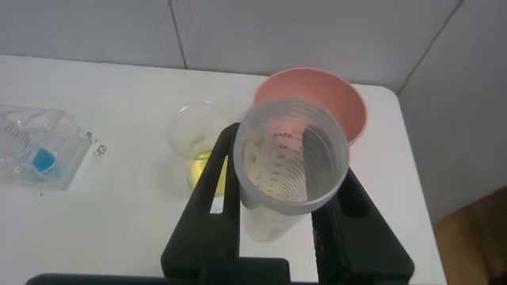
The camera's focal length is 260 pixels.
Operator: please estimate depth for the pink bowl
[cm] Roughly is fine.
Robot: 38
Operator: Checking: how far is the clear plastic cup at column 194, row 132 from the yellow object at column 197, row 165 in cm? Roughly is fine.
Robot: 6
